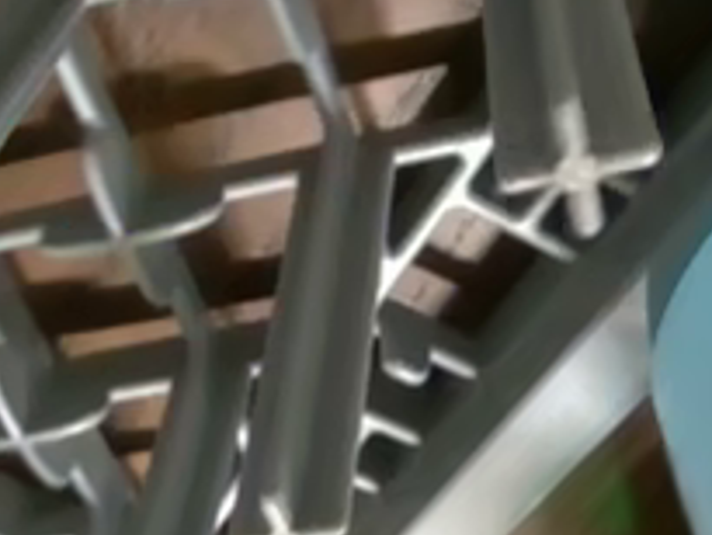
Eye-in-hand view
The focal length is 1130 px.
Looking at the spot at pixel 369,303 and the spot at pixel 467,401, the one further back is the spot at pixel 467,401.
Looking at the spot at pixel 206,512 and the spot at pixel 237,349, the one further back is the spot at pixel 237,349.
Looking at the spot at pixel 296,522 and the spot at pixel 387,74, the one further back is the spot at pixel 387,74.
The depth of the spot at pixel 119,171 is 0.183 m.
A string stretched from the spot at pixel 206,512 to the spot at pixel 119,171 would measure 0.056 m.
